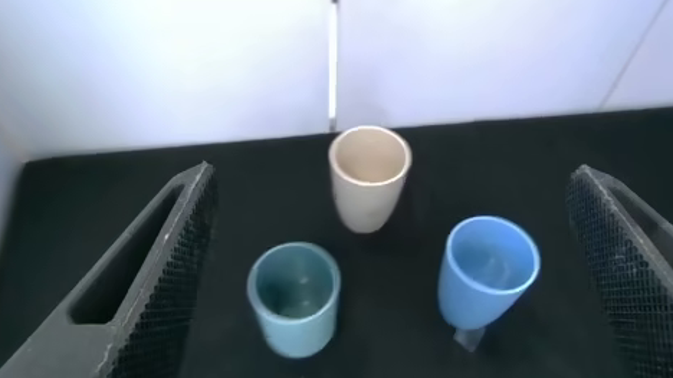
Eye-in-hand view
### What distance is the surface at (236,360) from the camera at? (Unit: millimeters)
Maybe 434 millimeters.

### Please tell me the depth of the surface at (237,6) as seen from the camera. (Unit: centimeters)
47.6 centimeters from the camera.

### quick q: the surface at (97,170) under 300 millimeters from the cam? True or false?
False.

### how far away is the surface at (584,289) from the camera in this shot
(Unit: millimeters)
Depth: 473 millimeters.

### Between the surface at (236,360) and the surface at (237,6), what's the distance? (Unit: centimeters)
Looks like 34.8 centimeters.

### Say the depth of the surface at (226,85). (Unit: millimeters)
Around 546 millimeters.

